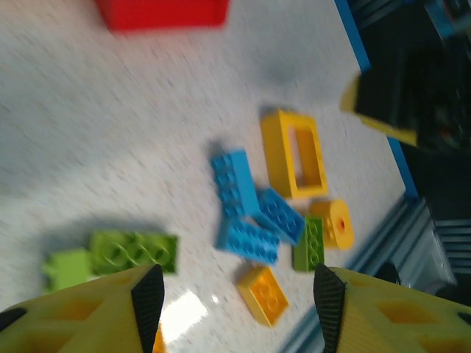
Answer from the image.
On which side of the blue brick at pixel [277, 217] does the gripper appear in the picture, right or left?

Left.

To be horizontally centred in the wrist-camera photo, does the green brick at pixel [307, 254] need to move right or left?

Left.

Which direction on screen, down or up, brings the blue lego at pixel [238, 194] to the green brick at pixel [307, 254]?

Down.

Where the blue brick at pixel [277, 217] currently is, that's where the blue lego at pixel [238, 194] should go; what's the move in the camera's left/right, up/down and forward/back directions?

0.041 metres to the right, 0.026 metres down, 0.035 metres forward.

Will the fingertips stop short of the green brick at pixel [307, 254] if the gripper is pushed forward 0.08 metres?

Yep.

